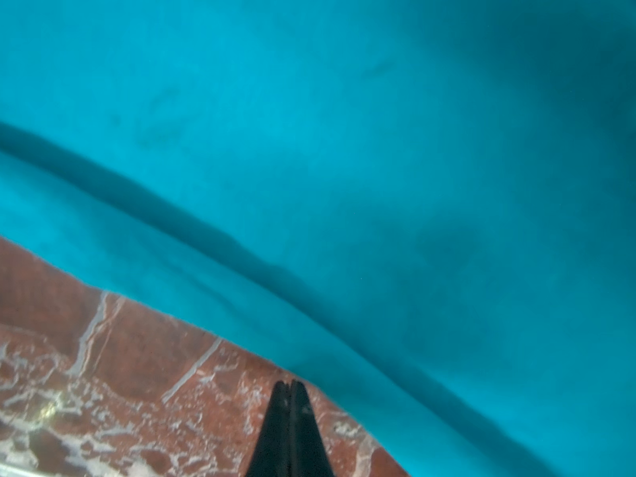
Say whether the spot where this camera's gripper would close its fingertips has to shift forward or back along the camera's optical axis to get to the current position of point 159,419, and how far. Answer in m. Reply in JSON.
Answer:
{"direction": "forward", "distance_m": 0.019}

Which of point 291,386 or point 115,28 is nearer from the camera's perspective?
point 115,28

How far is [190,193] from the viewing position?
0.08 m

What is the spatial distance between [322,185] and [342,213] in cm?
1.0

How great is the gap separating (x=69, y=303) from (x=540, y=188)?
16.4 centimetres

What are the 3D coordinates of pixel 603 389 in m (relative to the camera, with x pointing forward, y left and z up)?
(0.109, -0.101, -0.050)

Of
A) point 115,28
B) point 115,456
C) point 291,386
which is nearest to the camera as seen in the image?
point 115,28

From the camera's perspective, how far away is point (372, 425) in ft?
0.36

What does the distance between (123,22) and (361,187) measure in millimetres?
75

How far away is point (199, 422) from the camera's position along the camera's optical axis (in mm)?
114

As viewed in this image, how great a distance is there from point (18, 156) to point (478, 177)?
5.41 inches

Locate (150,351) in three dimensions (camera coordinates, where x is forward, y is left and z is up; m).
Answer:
(0.100, 0.068, -0.043)

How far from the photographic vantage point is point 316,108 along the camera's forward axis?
0.07 meters

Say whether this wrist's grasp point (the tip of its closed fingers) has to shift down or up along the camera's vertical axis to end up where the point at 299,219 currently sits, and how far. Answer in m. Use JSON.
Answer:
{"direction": "up", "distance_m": 0.056}

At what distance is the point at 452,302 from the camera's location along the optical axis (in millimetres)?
97

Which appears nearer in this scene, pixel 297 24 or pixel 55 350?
pixel 297 24

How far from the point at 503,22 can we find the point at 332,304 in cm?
8.5

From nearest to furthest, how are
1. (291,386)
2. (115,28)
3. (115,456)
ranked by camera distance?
(115,28)
(291,386)
(115,456)

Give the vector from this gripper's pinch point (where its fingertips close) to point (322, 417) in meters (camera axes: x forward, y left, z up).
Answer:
(0.022, -0.014, -0.021)

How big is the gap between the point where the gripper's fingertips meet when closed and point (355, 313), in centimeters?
3.6

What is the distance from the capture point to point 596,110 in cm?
8.1

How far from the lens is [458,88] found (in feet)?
0.25

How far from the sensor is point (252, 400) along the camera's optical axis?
0.364ft

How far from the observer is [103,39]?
64 millimetres

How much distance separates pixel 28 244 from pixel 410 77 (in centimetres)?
12.6

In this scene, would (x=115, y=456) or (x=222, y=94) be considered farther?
(x=115, y=456)

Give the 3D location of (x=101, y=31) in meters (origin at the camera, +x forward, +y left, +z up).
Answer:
(0.063, 0.056, 0.050)
